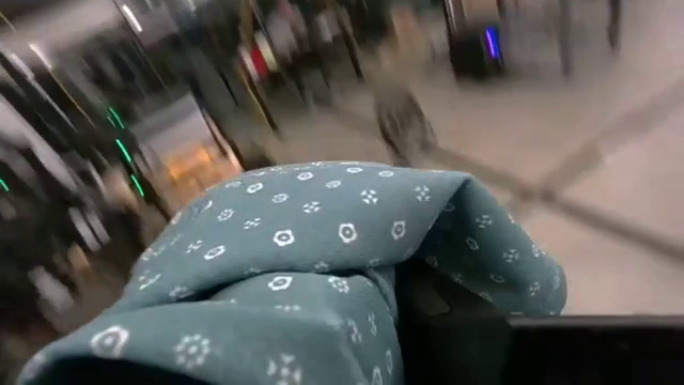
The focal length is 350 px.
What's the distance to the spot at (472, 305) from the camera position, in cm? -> 6.4
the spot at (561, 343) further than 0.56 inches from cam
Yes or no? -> Yes
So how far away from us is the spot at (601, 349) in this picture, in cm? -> 3.4
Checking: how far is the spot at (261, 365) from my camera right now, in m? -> 0.034
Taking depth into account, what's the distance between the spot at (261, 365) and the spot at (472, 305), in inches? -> 1.7
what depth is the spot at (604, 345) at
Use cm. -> 3.4
